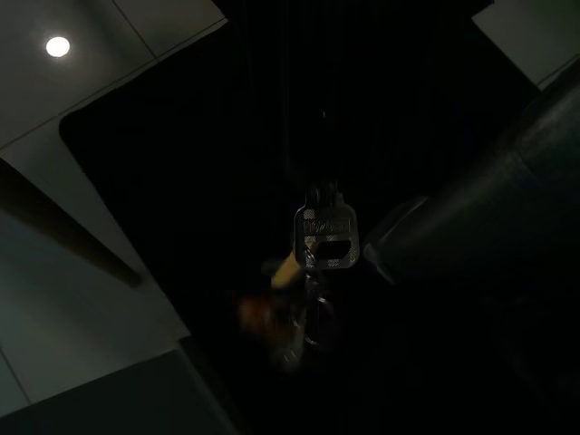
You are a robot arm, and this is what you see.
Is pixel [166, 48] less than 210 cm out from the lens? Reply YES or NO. YES
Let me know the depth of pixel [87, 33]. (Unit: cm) The picture puts pixel [87, 33] at a depth of 87.7 cm.
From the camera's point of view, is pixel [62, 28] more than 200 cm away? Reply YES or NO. NO
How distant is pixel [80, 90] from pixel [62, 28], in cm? Taking depth into account, pixel [62, 28] and pixel [80, 90] are 17.9 cm apart.
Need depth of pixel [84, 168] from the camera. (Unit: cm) The camera is separated from pixel [84, 168] by 77.6 cm.
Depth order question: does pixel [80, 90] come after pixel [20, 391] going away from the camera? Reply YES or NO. YES
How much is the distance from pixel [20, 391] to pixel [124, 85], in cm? The distance of pixel [20, 391] from pixel [124, 85] is about 67.5 cm.
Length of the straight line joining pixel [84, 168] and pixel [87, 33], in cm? A string stretched from pixel [84, 168] to pixel [87, 33] would measure 36.7 cm.
